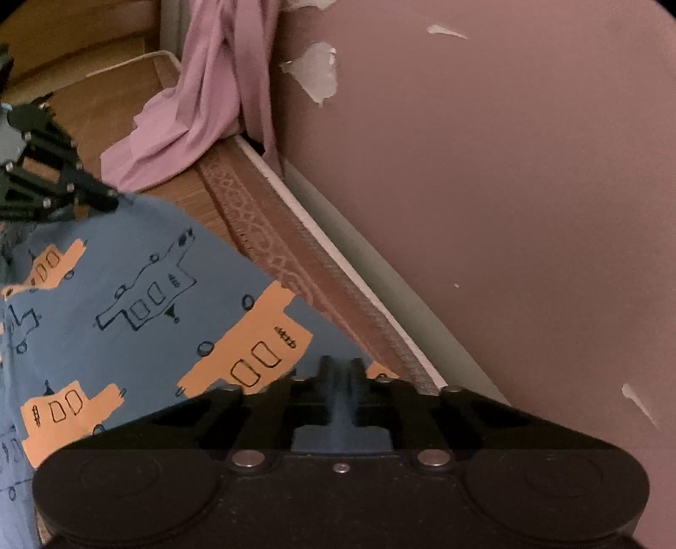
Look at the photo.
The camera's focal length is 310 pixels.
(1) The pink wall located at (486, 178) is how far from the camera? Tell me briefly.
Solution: Depth: 14 centimetres.
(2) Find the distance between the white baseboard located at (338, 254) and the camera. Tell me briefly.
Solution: Around 23 centimetres.
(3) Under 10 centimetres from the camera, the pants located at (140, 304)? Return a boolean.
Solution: False
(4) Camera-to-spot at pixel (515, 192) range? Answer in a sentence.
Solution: The spot at pixel (515, 192) sits about 13 centimetres away.
